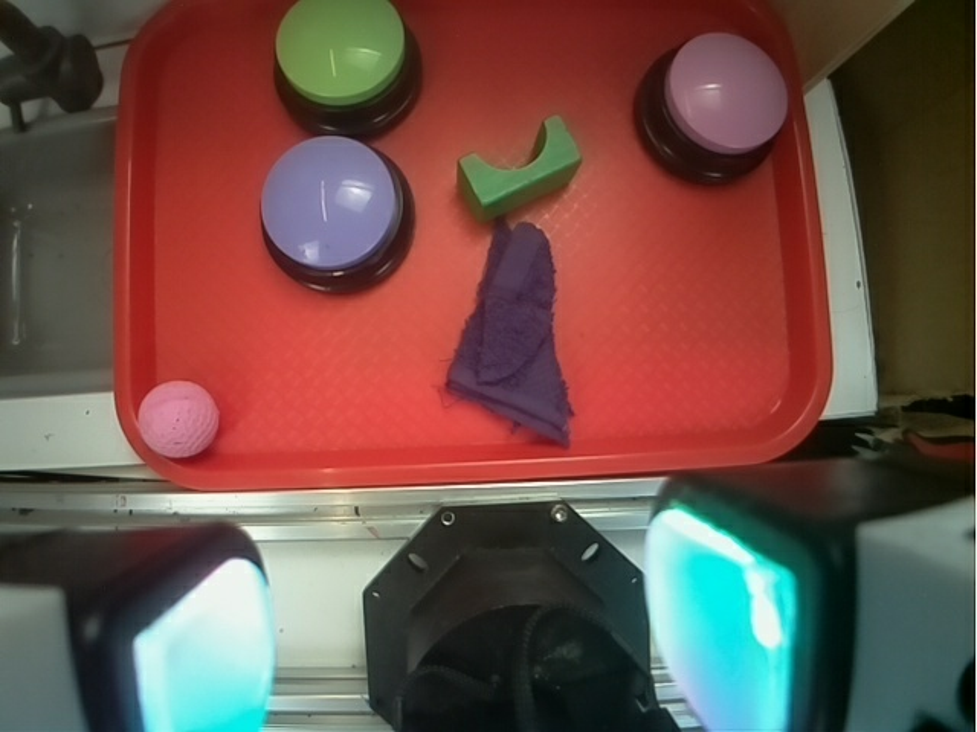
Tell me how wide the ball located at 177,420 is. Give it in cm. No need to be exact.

About 4 cm.

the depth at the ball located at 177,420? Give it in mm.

It's about 254 mm away.

